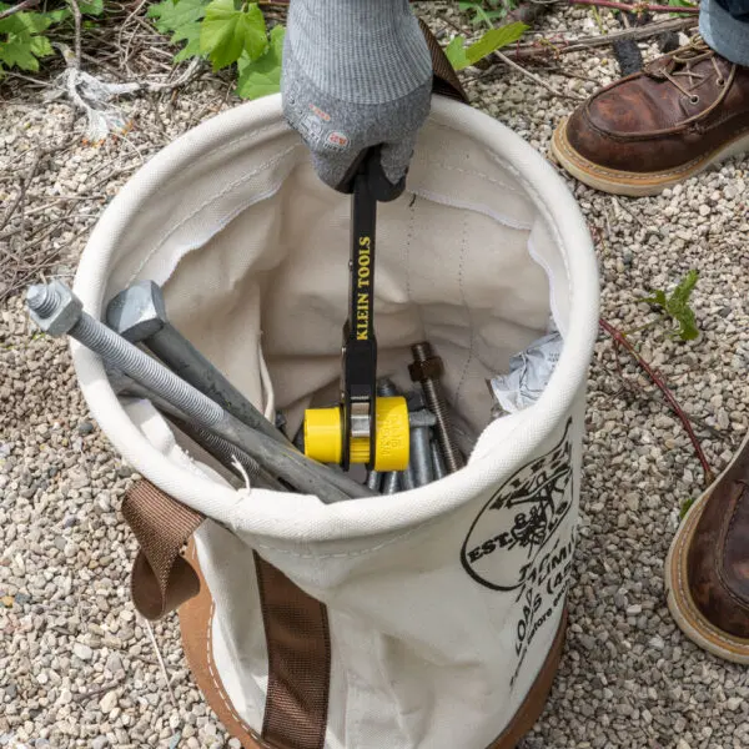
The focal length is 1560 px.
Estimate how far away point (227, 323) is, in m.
1.145
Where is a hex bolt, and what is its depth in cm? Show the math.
Position in the image: (184, 396)
Edges: (29, 293), (368, 496)
Span in pixels = √((368 − 29)² + (496 − 293)²) = 395 px
Actual span ≈ 23.0 cm
Distance from the camera = focal length × actual span / span in pixels = 1560 × 23.0 / 395 = 90.8 cm
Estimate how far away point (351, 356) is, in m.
1.081
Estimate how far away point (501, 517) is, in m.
0.942
